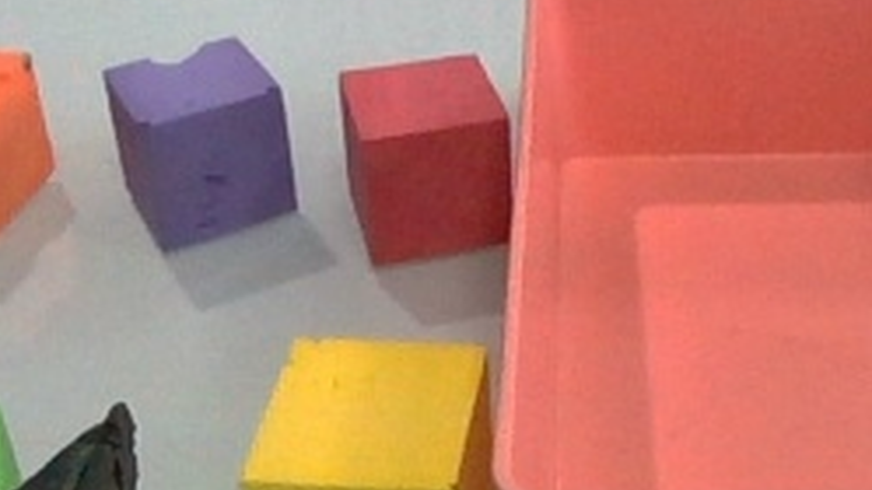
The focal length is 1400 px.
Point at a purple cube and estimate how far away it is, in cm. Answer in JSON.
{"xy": [204, 145], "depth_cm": 56.6}
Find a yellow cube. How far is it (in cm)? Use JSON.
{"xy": [369, 488], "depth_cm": 37.8}
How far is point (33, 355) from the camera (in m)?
0.528
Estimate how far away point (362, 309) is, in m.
0.550
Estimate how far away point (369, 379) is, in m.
0.412
